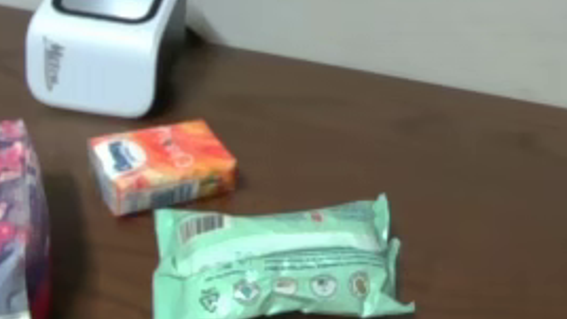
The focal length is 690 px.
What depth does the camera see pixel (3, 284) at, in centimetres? 28.3
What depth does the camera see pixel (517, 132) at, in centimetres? 54.0
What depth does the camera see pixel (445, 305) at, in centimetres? 35.4
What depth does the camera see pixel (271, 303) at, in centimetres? 32.0
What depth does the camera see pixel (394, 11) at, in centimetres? 58.2
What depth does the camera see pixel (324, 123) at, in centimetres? 51.9
